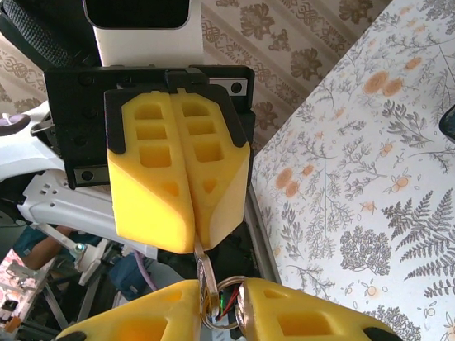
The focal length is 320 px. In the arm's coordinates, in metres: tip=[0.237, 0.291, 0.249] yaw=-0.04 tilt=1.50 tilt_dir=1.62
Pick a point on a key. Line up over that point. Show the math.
Key: pixel (203, 263)
Going straight down, the gripper lands: below the picture
Offset right in the picture ≈ 0.002 m
Offset up in the picture ≈ 0.005 m
Picture right, in the arm's axes = (cos(yaw), sin(yaw)) = (cos(-0.04), sin(-0.04)) = (0.999, -0.040)
Picture up, in the arm's axes = (-sin(yaw), cos(yaw)) = (0.040, 0.999)
Move = offset right * picture right + offset up * picture up = 0.002 * (0.999, -0.040) + 0.005 * (0.040, 0.999) = (0.002, 0.005) m
New position = tip + move = (0.237, 0.291) + (0.002, 0.005) = (0.239, 0.296) m
Length of the move = sqrt(0.002^2 + 0.005^2) = 0.005 m
Lined up before moving (within 0.02 m)? 0.005 < 0.02, so yes
